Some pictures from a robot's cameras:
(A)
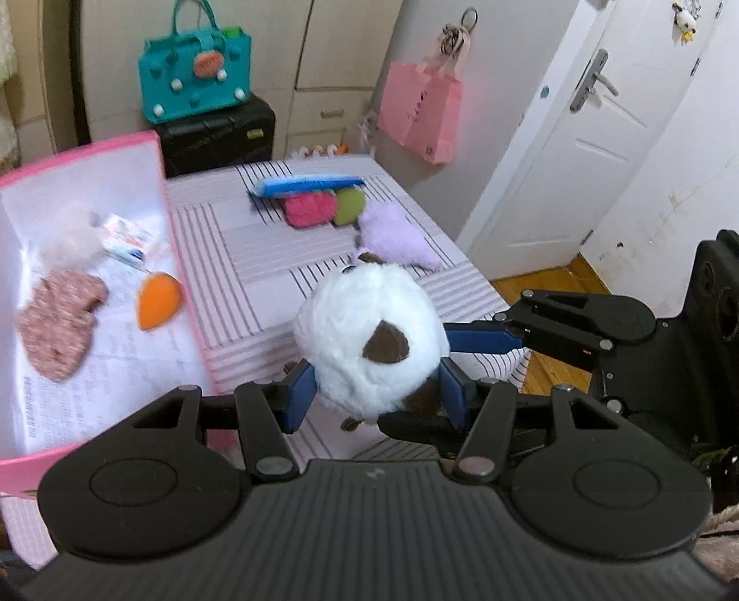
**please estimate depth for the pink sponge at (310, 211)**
38.6 cm.

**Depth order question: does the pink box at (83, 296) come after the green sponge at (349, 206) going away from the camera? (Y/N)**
N.

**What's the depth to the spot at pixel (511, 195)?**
100.4 cm.

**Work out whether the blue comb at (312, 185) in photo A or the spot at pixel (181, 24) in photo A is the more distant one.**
The spot at pixel (181, 24) in photo A.

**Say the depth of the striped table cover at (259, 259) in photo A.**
35.3 cm.

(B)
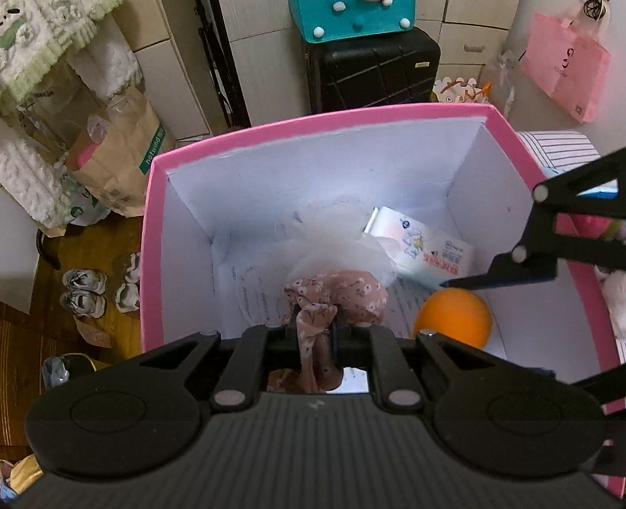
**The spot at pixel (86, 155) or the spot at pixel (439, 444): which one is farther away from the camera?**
The spot at pixel (86, 155).

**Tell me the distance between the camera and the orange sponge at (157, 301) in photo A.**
25.3 cm.

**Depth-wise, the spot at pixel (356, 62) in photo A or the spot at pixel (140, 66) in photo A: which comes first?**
The spot at pixel (140, 66) in photo A.

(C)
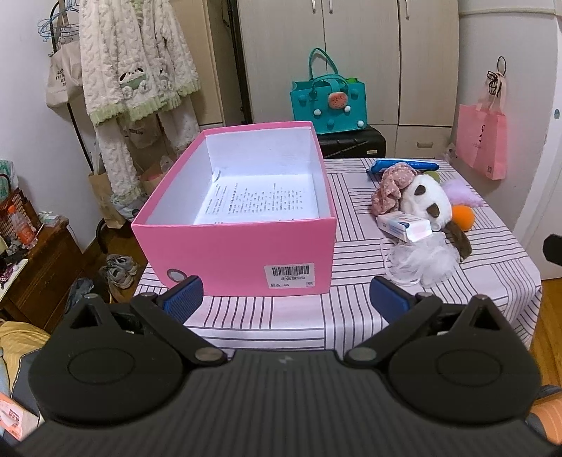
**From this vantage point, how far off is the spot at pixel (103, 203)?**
119.9 cm.

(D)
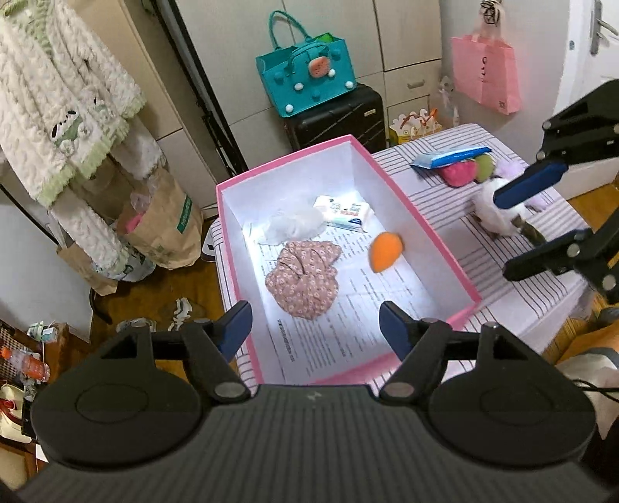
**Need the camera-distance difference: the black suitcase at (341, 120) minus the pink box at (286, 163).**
54.0 cm.

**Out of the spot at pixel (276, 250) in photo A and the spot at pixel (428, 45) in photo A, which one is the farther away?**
The spot at pixel (428, 45) in photo A.

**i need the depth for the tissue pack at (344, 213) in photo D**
41.8 cm.

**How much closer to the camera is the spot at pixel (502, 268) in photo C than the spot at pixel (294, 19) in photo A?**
54.5 cm.

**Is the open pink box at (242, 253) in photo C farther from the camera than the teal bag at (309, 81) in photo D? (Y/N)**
N.

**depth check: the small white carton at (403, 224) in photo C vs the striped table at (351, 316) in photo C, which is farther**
The small white carton.

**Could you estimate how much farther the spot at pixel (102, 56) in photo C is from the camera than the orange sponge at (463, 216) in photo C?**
25.0 cm.

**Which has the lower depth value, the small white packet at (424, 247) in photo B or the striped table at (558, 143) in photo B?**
The small white packet.

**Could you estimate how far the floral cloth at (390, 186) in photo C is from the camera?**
33.6 cm.

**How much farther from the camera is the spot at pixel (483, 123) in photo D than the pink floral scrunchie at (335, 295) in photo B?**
90.5 cm.

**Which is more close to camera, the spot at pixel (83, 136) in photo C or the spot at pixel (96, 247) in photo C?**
The spot at pixel (83, 136) in photo C.

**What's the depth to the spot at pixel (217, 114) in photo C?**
124.1 cm.

